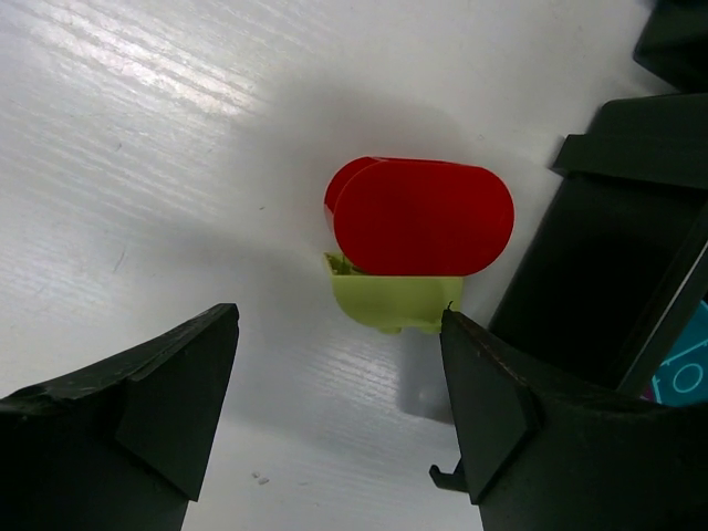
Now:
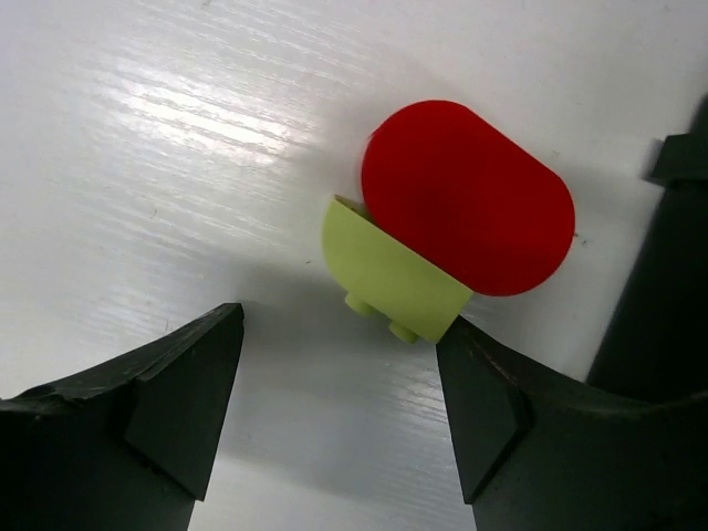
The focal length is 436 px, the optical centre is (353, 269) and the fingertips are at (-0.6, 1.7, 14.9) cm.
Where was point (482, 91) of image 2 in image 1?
[426, 75]
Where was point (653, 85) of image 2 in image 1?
[564, 90]
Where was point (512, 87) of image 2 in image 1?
[452, 75]
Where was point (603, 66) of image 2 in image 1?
[527, 69]
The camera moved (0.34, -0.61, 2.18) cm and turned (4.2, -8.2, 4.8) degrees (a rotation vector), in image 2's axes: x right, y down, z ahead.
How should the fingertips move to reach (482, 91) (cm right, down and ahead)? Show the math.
Match in image 1: (426, 75)
Lens distortion: small
With the camera's turn undone = (426, 75) rotated by (-4.2, 8.2, -4.8) degrees = (473, 99)
Shift in x = 473 − 482 = -9 px, too small to triangulate
Depth by eye ≈ 14.0 cm
Right of the camera = (x − centre x) × depth / focal length = (482 − 353) × 14.0 / 436 = 4.1 cm
Down from the camera = (y − centre y) × depth / focal length = (91 − 269) × 14.0 / 436 = -5.7 cm
Offset = (right, down, depth) − fingertips = (4.1, -5.7, 14.0) − (-0.6, 1.7, 14.9) = (4.7, -7.4, -0.9) cm
If I closed now, would that point be between the fingertips? no
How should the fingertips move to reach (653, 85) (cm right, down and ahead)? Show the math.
Match in image 1: (564, 90)
Lens distortion: small
With the camera's turn undone = (564, 90) rotated by (-4.2, 8.2, -4.8) degrees = (623, 93)
Shift in x = 623 − 653 = -30 px
Pixels from centre = 623 − 353 = 270 px
Depth = (focal length × move right − pixels from centre × move ahead) / shift = (436 × 0.34 − 270 × 2.18) / (-30) = (148.24 − 588.6) / (-30) = -440.36 / (-30) = 14.7 cm
Right of the camera = (x − centre x) × depth / focal length = (653 − 353) × 14.7 / 436 = 10.1 cm
Down from the camera = (y − centre y) × depth / focal length = (85 − 269) × 14.7 / 436 = -6.2 cm
Offset = (right, down, depth) − fingertips = (10.1, -6.2, 14.7) − (-0.6, 1.7, 14.9) = (10.7, -7.9, -0.2) cm
If I closed now, would that point be between the fingertips? no
